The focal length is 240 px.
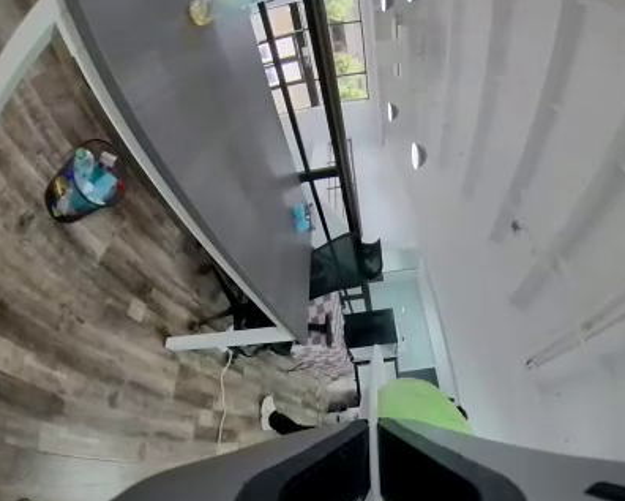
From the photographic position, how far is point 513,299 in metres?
2.99

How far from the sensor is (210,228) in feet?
1.62

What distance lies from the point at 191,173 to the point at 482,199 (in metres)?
5.01

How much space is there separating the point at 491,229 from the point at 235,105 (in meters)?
4.59

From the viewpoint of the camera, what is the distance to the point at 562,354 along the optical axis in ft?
5.54

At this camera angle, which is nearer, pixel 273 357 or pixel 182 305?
pixel 182 305

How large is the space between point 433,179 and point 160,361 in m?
6.10

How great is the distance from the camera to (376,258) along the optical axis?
161.0cm

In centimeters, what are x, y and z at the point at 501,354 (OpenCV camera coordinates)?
(305.1, 162.9, 284.4)

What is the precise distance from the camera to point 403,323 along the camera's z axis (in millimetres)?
4617

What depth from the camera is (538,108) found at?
2171 mm

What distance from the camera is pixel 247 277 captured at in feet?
1.99

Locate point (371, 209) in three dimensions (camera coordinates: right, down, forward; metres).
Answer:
(1.395, -1.027, 5.743)

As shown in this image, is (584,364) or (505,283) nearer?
(584,364)

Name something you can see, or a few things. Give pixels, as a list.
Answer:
- table (188, 89)
- cabbage (422, 405)

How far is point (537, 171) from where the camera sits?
2471mm

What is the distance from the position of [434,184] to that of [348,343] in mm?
4946

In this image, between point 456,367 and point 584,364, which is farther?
point 456,367
